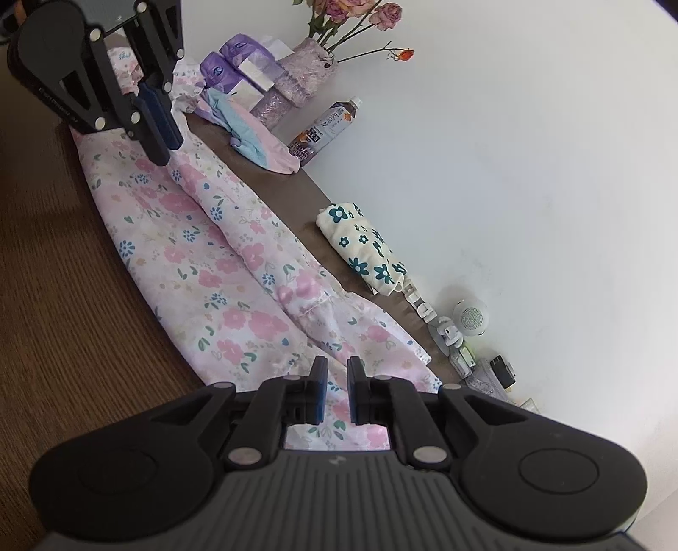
Work out how far the point at (538, 184) is from the camera's viewpoint. Reply in plain English.
Answer:
Seen from the camera, the point at (538, 184) lies at a depth of 595 mm.
Camera-to-point at (343, 68) range? Reply in plain English.
Answer:
The point at (343, 68) lies at roughly 665 mm from the camera.
What's the camera's distance to the point at (280, 360)? Reply in plain English.
Answer:
From the lens, the point at (280, 360) is about 179 mm away.
